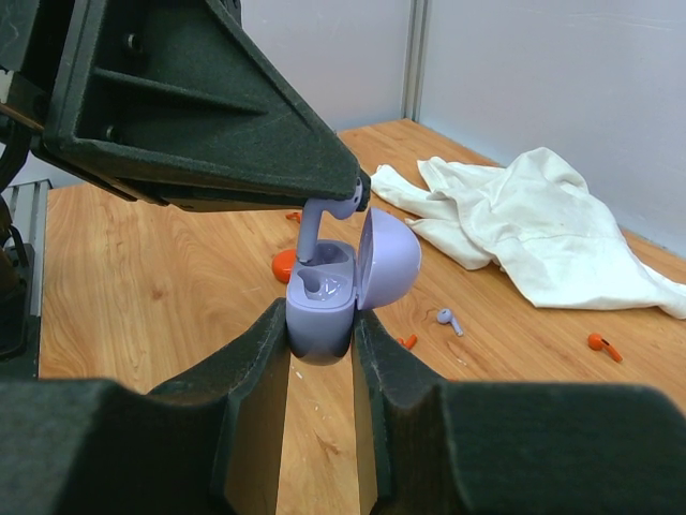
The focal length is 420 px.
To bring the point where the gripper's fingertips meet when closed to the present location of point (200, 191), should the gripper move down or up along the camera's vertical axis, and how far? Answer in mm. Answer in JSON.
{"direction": "up", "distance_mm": 41}

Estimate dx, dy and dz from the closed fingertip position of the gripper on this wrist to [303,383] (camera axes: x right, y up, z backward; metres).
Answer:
(-0.026, -0.095, -0.222)

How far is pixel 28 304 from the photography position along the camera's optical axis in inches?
17.43

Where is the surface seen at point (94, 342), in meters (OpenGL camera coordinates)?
(-0.242, -0.087, -0.408)

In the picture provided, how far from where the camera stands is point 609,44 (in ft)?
1.810

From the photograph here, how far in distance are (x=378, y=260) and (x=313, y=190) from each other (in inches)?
1.09

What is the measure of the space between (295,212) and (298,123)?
475 mm

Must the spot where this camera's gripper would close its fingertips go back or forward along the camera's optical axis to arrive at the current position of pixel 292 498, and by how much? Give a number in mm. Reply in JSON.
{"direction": "forward", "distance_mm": 145}

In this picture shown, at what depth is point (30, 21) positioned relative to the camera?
114mm

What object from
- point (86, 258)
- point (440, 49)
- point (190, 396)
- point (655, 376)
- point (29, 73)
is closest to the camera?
point (190, 396)

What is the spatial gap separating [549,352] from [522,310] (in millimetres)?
58

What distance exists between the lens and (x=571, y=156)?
646 millimetres

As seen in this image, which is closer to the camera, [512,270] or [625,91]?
[512,270]

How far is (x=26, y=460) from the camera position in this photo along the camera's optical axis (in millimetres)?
30

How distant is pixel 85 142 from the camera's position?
0.368ft

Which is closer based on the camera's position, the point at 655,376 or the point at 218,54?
the point at 218,54

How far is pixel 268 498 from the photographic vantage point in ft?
0.306

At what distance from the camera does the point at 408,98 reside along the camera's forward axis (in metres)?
0.929

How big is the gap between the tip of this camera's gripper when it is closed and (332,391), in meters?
0.238

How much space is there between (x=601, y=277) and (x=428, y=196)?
0.763 feet

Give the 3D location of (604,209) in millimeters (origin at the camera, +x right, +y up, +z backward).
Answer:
(347, 59, -543)

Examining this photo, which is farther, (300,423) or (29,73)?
(300,423)

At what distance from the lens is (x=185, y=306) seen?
451 mm

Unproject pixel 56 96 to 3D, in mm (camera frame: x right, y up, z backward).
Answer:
(-79, 44, -114)

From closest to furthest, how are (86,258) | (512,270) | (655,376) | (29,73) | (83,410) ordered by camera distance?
(83,410), (29,73), (655,376), (512,270), (86,258)

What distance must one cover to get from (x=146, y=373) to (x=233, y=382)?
35.0 cm

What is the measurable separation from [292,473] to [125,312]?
25.6cm
